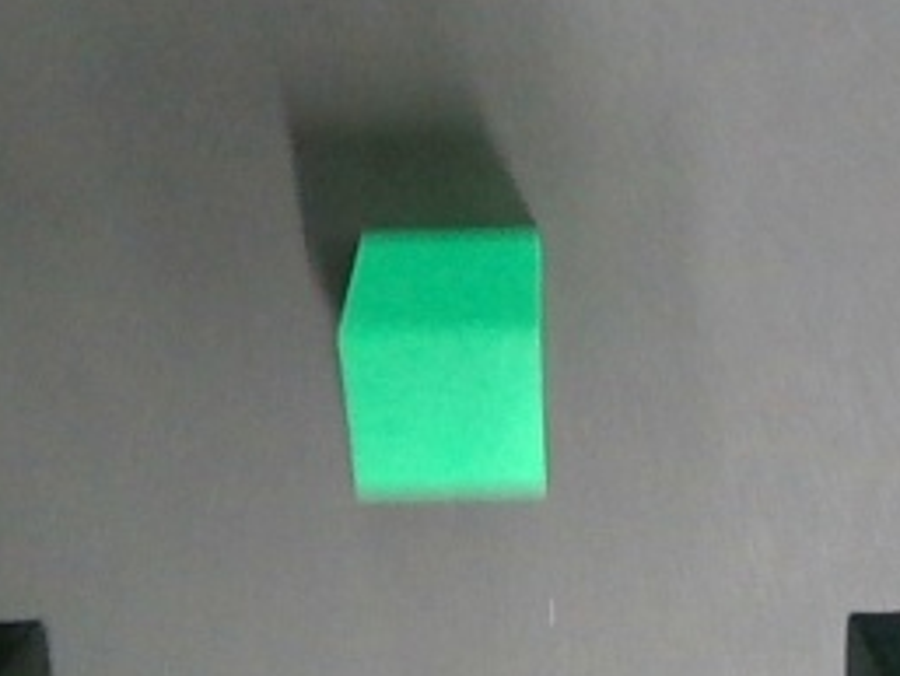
### Ignore everything else; how wide is the green cube at 439,338?
A) 0.020 meters
B) 0.062 meters
C) 0.035 meters
C

### How long is it, the green cube at 439,338?
A) 0.023 meters
B) 0.106 meters
C) 0.050 meters
C

### For this image, determine the depth of the green cube at 439,338.
A) 0.152 meters
B) 0.237 meters
B

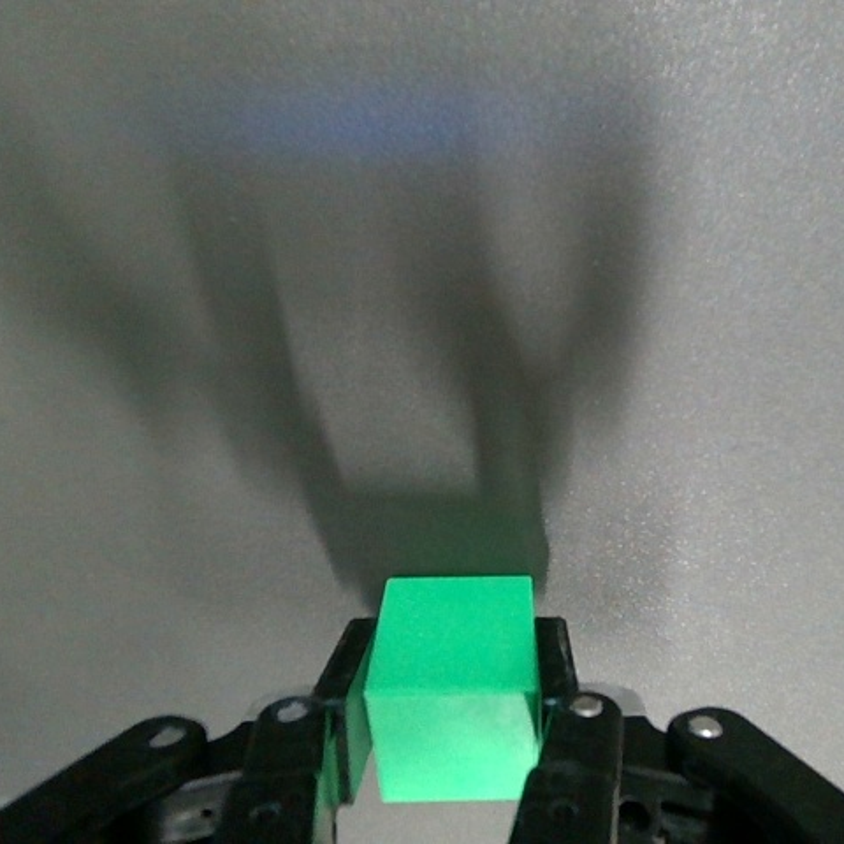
### For this image, determine the depth of the green cube at 451,693.
A) 0.276 meters
B) 0.571 meters
C) 1.183 meters
D) 0.133 meters
D

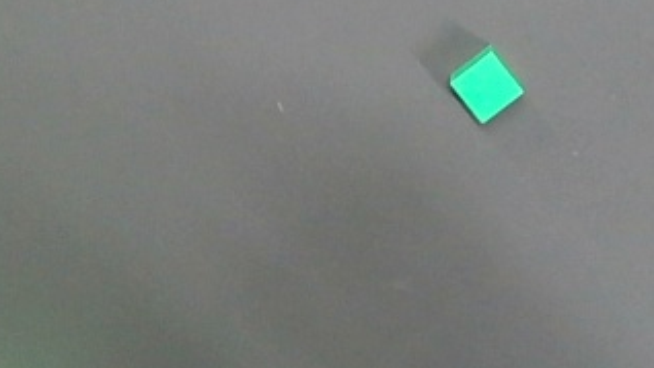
### For this image, determine the depth of the green cube at 484,83.
A) 3.910 meters
B) 1.048 meters
C) 0.543 meters
D) 2.025 meters
C

